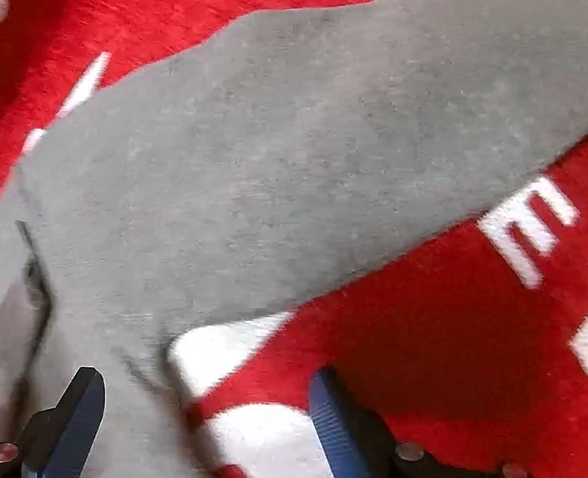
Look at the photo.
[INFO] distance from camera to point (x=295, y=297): 14 centimetres
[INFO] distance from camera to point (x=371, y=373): 13 centimetres
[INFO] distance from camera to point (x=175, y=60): 18 centimetres
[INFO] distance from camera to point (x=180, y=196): 16 centimetres
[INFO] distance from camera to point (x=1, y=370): 22 centimetres
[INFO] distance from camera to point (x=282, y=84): 15 centimetres
